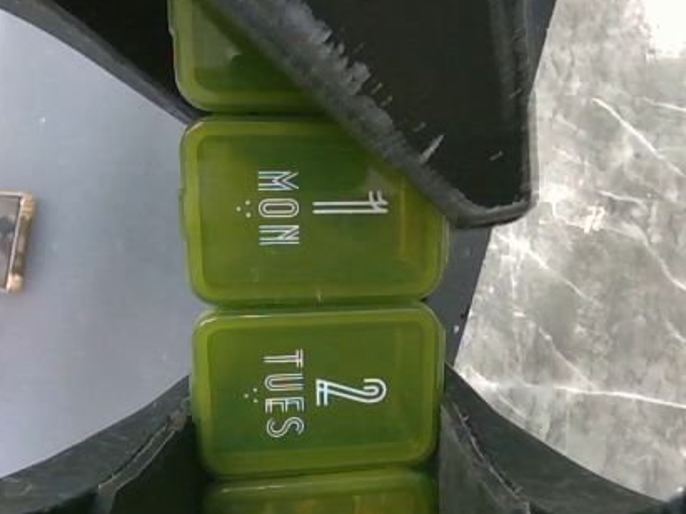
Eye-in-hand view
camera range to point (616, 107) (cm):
28.9
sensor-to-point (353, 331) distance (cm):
10.3
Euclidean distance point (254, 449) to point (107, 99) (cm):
44.0
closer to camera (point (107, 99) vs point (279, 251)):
point (279, 251)
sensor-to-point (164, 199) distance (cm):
43.7
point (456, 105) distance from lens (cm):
8.2
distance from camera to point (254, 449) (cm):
10.3
